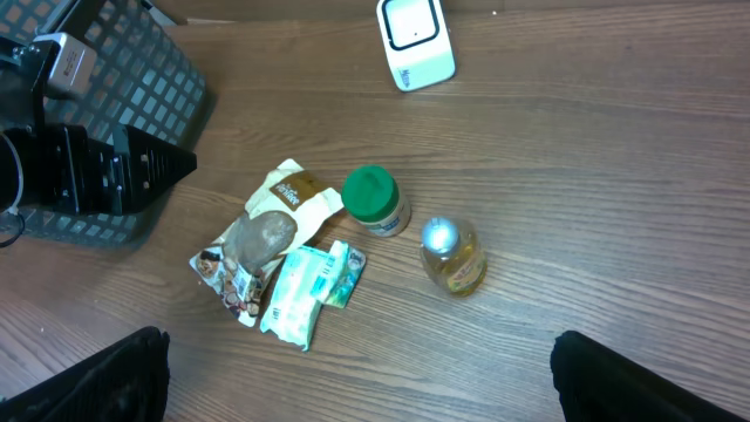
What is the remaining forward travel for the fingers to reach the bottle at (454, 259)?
0.212 m

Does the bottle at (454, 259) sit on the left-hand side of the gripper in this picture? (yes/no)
No

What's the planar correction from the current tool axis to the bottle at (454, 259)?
Right 0.071 m; down 0.107 m

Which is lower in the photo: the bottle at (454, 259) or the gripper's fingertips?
The gripper's fingertips

